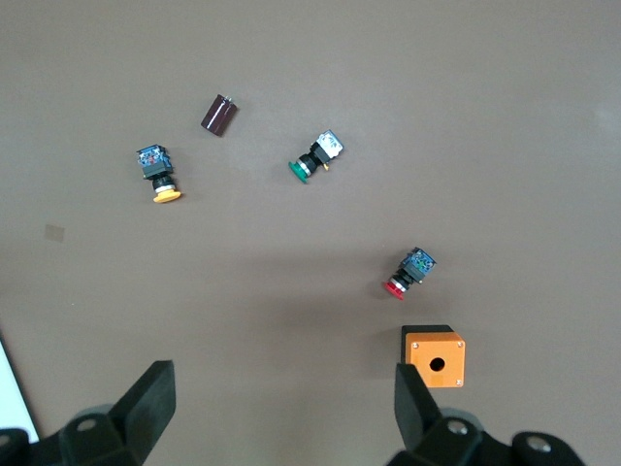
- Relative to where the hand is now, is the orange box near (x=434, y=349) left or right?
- Right.
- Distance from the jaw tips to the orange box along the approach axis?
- 35.5 cm.
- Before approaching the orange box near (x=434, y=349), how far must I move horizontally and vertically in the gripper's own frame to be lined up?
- 18.8 cm right and 14.6 cm down.
